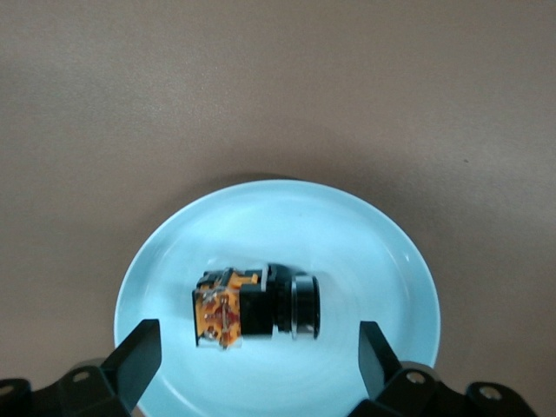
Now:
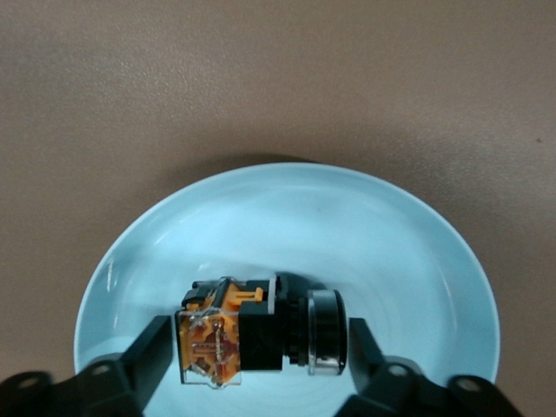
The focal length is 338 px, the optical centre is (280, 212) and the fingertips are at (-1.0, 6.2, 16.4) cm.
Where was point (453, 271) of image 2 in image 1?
[405, 262]
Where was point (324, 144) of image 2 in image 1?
[303, 165]
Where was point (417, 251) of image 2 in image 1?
[376, 246]
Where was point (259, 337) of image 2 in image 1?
[255, 309]
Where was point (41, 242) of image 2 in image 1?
[88, 242]
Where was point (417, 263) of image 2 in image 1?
[377, 256]
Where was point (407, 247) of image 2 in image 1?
[368, 243]
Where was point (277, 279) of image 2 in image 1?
[269, 268]
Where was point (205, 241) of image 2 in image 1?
[214, 239]
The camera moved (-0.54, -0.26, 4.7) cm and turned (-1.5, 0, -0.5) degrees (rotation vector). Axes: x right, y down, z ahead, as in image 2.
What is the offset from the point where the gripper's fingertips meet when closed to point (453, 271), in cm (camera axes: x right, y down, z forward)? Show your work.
In image 1: (405, 262)
Lens distortion: small
Without the rotation = (405, 262) rotated by (1.5, 0, 0.5) degrees = (404, 254)
Disparity in x = 404 - 453 = -49 px
Pixels from centre = 404 - 280 = 124 px
Depth = (focal length · move right - pixels from centre · move ahead) / disparity = (338 · (-0.54) - 124 · 4.7) / (-49) = (-182.52 - 582.8) / (-49) = -765.32 / (-49) = 15.6 cm
Right of the camera = (x - centre x) · depth / focal length = (453 - 280) · 15.6 / 338 = 8.0 cm
Down from the camera = (y - centre y) · depth / focal length = (271 - 212) · 15.6 / 338 = 2.7 cm
From the fingertips = (right, down, depth) - fingertips = (8.0, 2.7, 15.6) - (-1.0, 6.2, 16.4) = (9.0, -3.5, -0.8) cm
Between the fingers? no
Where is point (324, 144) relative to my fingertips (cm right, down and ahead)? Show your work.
In image 1: (303, 165)
Lens distortion: small
Without the rotation = (303, 165) rotated by (1.5, 0, 0.5) degrees = (304, 156)
Disparity in x = 304 - 324 = -20 px
Pixels from centre = 304 - 280 = 24 px
Depth = (focal length · move right - pixels from centre · move ahead) / disparity = (338 · (-0.54) - 24 · 4.7) / (-20) = (-182.52 - 112.8) / (-20) = -295.32 / (-20) = 14.8 cm
Right of the camera = (x - centre x) · depth / focal length = (324 - 280) · 14.8 / 338 = 1.9 cm
Down from the camera = (y - centre y) · depth / focal length = (144 - 212) · 14.8 / 338 = -3.0 cm
From the fingertips = (right, down, depth) - fingertips = (1.9, -3.0, 14.8) - (-1.0, 6.2, 16.4) = (2.9, -9.2, -1.6) cm
Between the fingers? no
